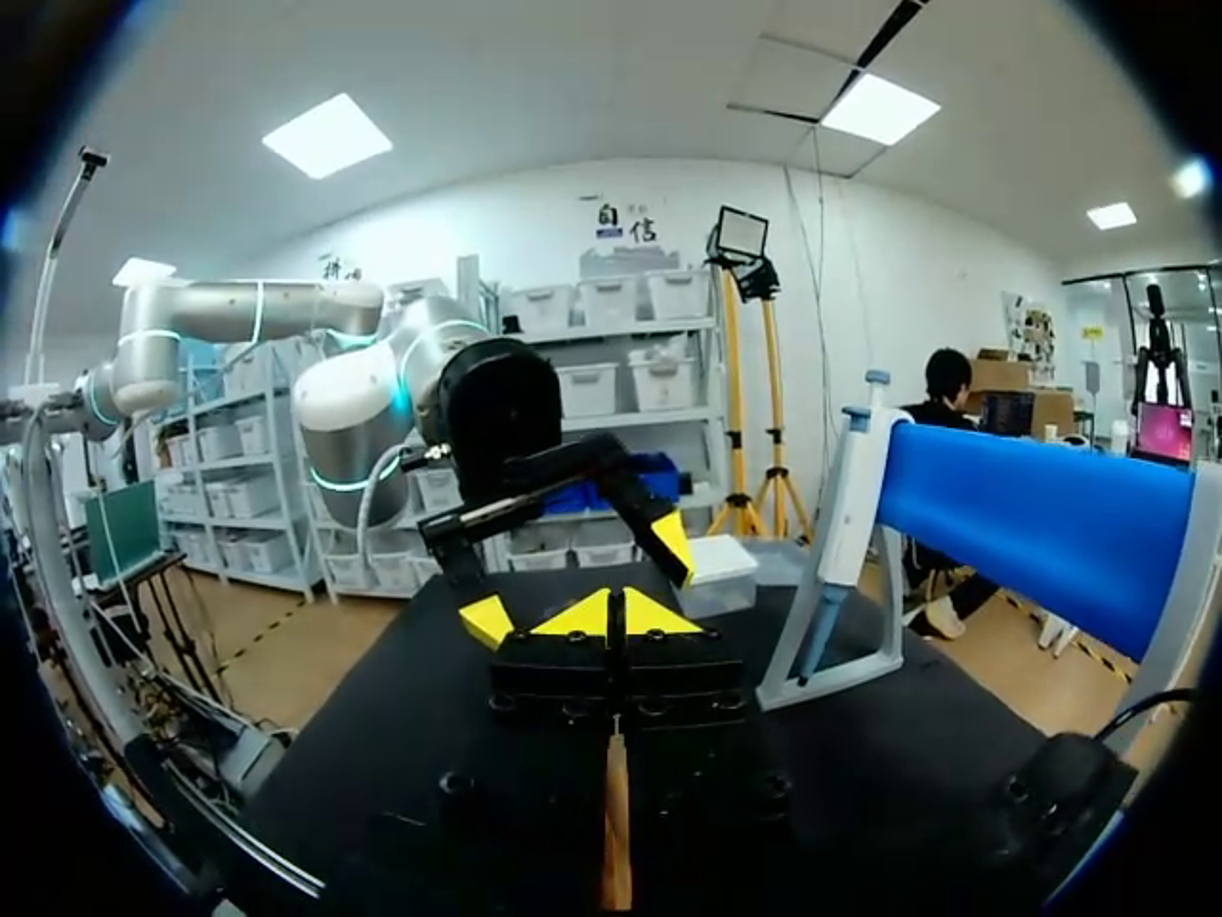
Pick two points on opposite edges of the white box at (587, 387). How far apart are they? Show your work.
Actual size ~ 22.6 cm
Edge pixels: (585, 365), (590, 414)
Size in pixels = sqrt((590 - 585)**2 + (414 - 365)**2) = 49 px
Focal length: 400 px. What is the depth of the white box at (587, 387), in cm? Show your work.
Distance from the camera = focal length * actual size / size in pixels = 400 * 22.6 / 49 = 184.5 cm
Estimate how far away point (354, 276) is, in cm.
216.8
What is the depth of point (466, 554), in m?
0.194
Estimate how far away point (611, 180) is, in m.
2.164
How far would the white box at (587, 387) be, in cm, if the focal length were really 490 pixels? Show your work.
Distance from the camera = focal length * actual size / size in pixels = 490 * 22.6 / 49 = 226.0 cm
